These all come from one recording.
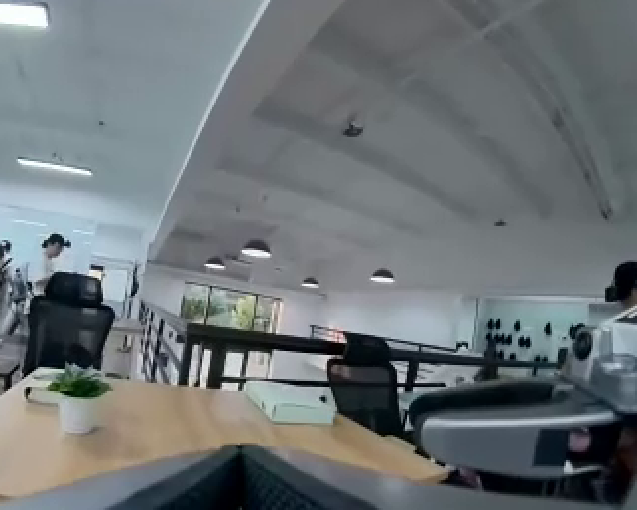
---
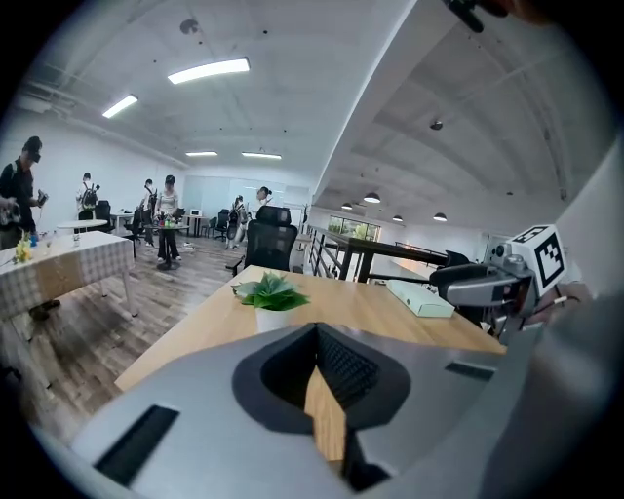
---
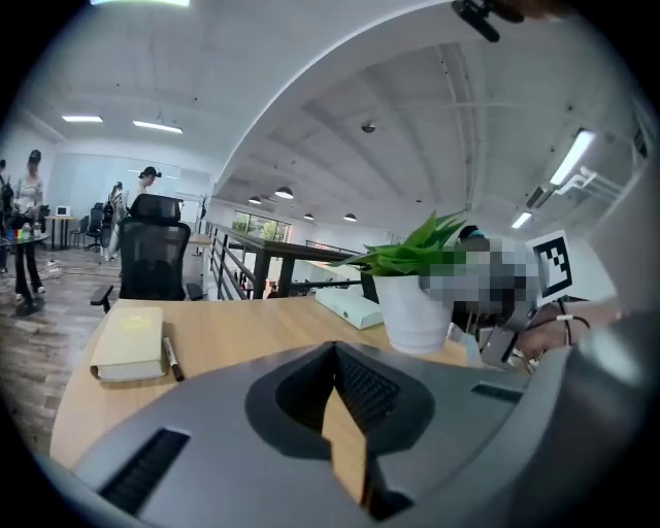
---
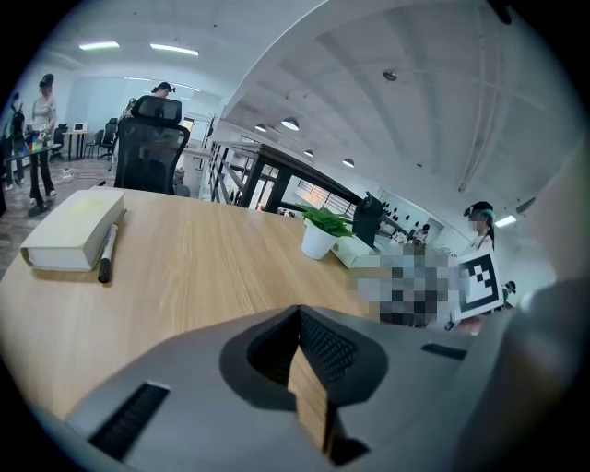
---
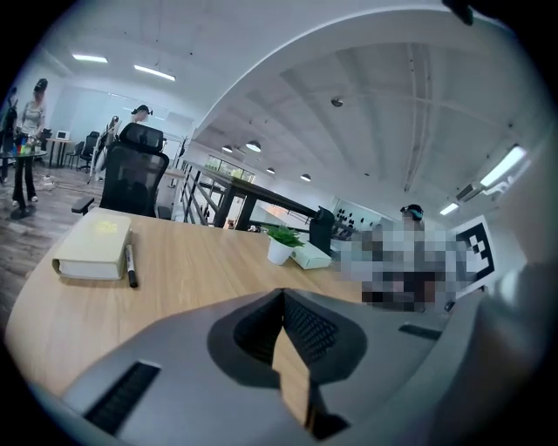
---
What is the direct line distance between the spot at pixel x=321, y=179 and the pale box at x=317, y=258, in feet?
21.2 feet
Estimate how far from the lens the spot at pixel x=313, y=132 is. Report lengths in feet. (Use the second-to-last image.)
17.7 feet
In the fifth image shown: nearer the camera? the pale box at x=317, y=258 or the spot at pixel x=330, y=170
the pale box at x=317, y=258
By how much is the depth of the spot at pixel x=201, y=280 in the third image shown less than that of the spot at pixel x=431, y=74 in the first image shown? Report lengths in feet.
1.8 feet
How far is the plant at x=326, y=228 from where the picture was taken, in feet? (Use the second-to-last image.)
1.2 feet
